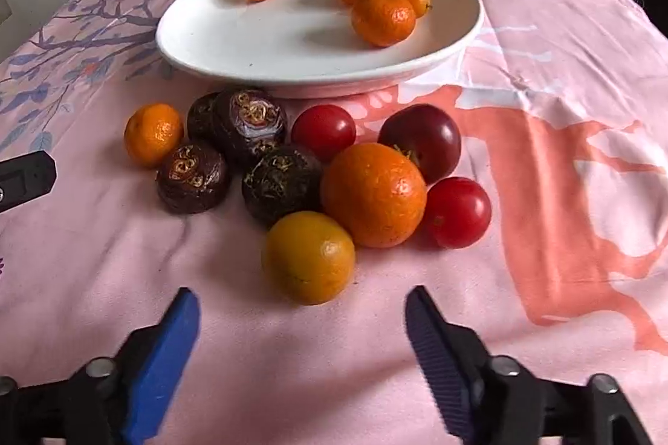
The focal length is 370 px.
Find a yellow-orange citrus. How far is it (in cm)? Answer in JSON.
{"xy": [309, 258], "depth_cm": 13.1}
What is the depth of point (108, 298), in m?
0.159
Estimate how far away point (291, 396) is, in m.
0.125
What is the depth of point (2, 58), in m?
0.945
